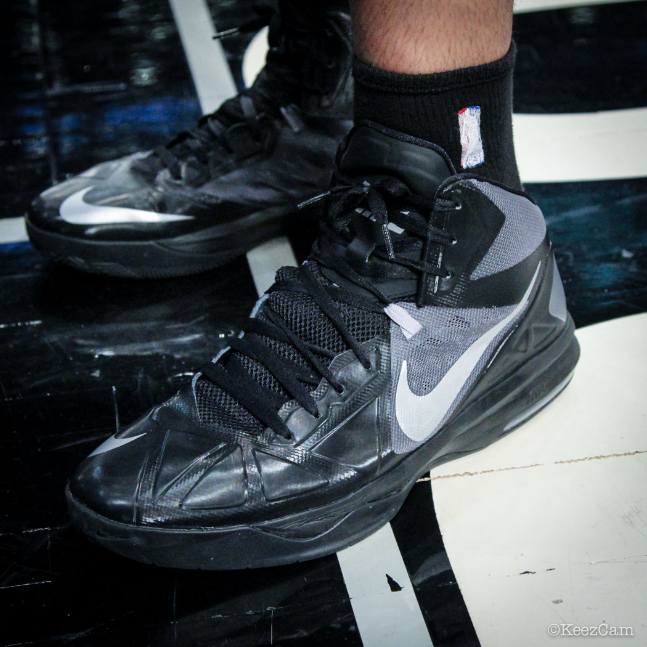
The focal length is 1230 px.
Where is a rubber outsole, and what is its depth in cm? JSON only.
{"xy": [361, 501], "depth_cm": 70.7}
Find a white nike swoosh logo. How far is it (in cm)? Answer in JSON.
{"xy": [448, 387], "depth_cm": 72.1}
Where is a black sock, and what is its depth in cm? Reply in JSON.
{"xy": [449, 113], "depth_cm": 68.2}
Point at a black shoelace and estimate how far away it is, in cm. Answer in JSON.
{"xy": [332, 294], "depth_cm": 71.8}
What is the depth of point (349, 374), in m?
0.700
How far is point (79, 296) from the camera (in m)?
0.943
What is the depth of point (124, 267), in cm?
94.0
